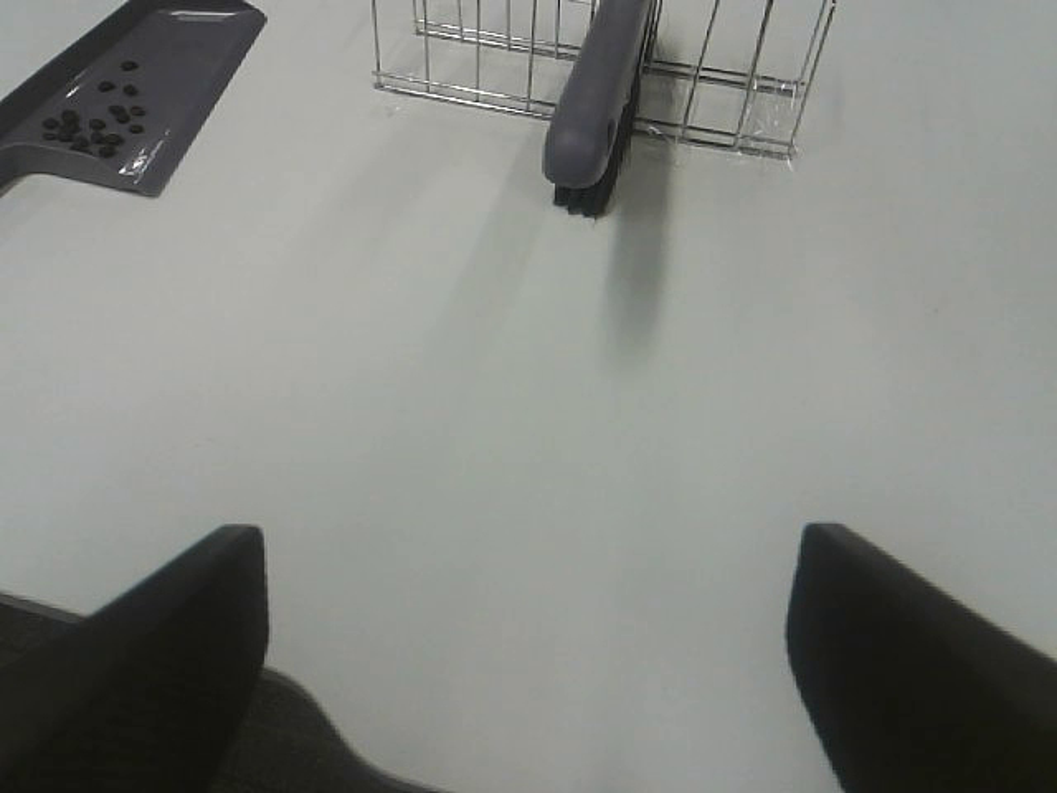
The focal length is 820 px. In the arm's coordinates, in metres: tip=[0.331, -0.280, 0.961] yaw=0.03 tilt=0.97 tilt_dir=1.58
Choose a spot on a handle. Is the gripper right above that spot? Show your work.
Handle: at (582, 132)
Where the gripper would land: below the image
Error right in the image: about 0.030 m
Error up in the image: about 0.238 m
Image right, in the arm's axes = (cos(yaw), sin(yaw)) = (cos(0.03), sin(0.03)) = (1.000, 0.030)
Image up, in the arm's axes = (-sin(yaw), cos(yaw)) = (-0.030, 1.000)
Move = error right * image right + error up * image up = 0.030 * (1.000, 0.030) + 0.238 * (-0.030, 1.000) = (0.023, 0.239) m
New position = tip + move = (0.331, -0.280) + (0.023, 0.239) = (0.354, -0.041) m
Length of the move = sqrt(0.023^2 + 0.239^2) = 0.240 m
Lined up (within 0.02 m)? 0.240 >= 0.02, so no
